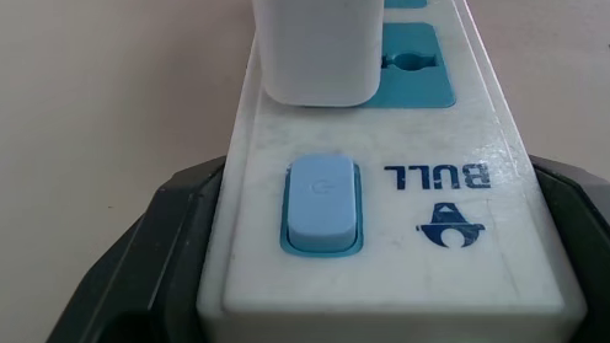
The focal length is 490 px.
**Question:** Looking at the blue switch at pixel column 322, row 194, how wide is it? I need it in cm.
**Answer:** 1.2

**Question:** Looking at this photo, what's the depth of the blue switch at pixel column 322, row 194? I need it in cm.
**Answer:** 8.2

